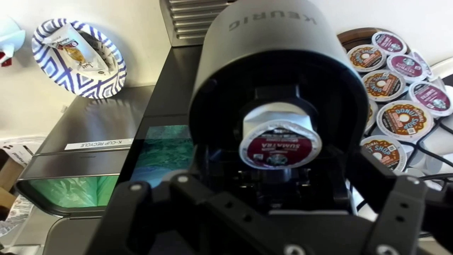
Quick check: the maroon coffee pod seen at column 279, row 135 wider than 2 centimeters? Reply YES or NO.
YES
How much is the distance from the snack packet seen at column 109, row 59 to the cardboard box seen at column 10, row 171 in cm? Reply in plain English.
The real-world distance between the snack packet seen at column 109, row 59 and the cardboard box seen at column 10, row 171 is approximately 46.4 centimeters.
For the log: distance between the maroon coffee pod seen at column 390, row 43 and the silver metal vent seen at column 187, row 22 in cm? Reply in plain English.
The maroon coffee pod seen at column 390, row 43 and the silver metal vent seen at column 187, row 22 sit about 30.5 centimeters from each other.
